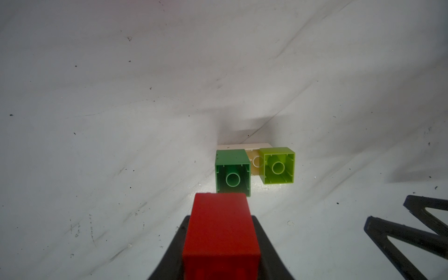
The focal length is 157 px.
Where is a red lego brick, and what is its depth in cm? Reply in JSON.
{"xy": [222, 232], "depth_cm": 7.2}
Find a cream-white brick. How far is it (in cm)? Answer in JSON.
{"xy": [245, 146], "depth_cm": 18.6}
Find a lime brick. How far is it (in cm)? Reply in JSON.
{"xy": [279, 165], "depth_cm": 16.1}
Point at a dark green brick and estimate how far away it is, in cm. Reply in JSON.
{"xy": [232, 173], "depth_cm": 13.9}
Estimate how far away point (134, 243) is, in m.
0.223
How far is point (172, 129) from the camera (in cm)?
18.8
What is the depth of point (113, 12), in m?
0.164
